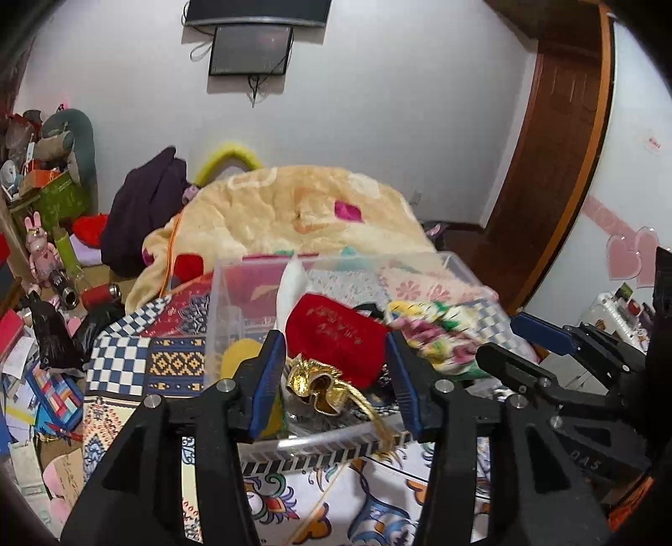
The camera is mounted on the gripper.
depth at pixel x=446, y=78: 124.2 cm
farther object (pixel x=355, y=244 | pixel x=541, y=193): Pixel x=541, y=193
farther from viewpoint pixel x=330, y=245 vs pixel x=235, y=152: Pixel x=235, y=152
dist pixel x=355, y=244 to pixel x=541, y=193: 187.3 cm
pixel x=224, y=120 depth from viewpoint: 111.6 cm
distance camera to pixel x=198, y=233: 55.2 cm
